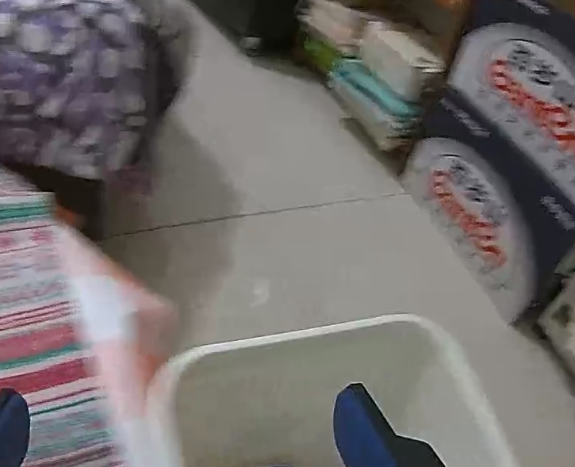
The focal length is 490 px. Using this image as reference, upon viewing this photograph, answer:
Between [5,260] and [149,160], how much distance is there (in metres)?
0.275

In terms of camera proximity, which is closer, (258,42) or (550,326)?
(550,326)

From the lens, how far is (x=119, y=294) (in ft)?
1.031

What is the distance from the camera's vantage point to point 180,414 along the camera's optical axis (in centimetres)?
28.8

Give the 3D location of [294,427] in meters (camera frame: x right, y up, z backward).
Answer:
(0.011, -0.168, -0.404)

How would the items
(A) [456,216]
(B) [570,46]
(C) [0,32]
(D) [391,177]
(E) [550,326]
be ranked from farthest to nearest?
(D) [391,177], (A) [456,216], (E) [550,326], (B) [570,46], (C) [0,32]

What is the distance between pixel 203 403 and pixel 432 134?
2.376 ft

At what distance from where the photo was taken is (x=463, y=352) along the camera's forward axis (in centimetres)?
71.2

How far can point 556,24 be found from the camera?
23.90 inches

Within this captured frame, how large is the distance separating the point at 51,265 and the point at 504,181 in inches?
27.42

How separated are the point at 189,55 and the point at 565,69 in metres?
0.555

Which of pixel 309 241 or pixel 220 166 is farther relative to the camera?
pixel 220 166

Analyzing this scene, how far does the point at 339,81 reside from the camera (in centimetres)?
102.5

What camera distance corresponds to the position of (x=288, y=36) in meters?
1.238

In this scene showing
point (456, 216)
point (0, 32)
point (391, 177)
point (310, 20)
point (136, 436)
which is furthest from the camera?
point (310, 20)

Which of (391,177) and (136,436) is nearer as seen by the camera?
(136,436)

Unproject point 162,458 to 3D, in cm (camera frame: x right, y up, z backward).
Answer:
(-6.3, -12.0, -23.5)

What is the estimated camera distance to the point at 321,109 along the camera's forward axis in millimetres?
1128

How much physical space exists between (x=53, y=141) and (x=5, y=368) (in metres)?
0.286

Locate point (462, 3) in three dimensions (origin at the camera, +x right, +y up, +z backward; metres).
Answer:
(0.325, 0.400, -0.755)

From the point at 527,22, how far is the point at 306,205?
498 millimetres

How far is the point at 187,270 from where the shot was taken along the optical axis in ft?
2.238

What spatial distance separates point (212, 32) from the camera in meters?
1.338
